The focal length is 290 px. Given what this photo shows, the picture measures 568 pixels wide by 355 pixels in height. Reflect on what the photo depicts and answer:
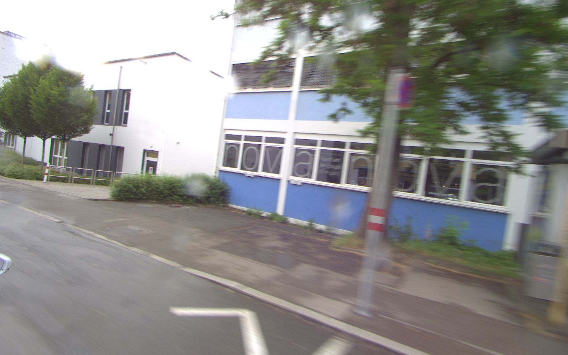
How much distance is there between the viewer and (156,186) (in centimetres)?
1162

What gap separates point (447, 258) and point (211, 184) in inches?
403

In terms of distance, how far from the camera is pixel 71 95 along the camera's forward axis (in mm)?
17012

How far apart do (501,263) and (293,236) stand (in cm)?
505

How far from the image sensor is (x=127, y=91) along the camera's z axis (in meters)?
22.0

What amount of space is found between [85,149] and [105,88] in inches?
213

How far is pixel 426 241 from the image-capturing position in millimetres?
9193

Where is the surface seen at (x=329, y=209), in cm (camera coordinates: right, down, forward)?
(181, 94, 1184)

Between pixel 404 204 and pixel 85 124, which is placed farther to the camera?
pixel 85 124

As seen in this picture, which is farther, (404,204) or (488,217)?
(404,204)

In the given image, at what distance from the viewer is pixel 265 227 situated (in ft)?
27.9

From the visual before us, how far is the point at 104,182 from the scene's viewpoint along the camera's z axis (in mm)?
18710

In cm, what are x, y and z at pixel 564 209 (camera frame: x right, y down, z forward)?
(405, 33, 423)

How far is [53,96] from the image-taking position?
1651 centimetres

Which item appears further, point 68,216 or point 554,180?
point 68,216

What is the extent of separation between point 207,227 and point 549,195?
6.90 m

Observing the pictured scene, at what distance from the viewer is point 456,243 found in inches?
337

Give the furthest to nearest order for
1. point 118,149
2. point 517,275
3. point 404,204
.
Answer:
1. point 118,149
2. point 404,204
3. point 517,275

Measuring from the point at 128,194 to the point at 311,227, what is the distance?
694 centimetres

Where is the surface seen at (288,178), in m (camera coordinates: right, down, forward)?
(0.13, -0.29, 12.89)

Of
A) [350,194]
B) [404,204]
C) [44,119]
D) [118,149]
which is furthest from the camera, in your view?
[118,149]

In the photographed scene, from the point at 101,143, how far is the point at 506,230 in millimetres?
25984

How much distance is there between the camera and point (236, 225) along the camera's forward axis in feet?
26.6
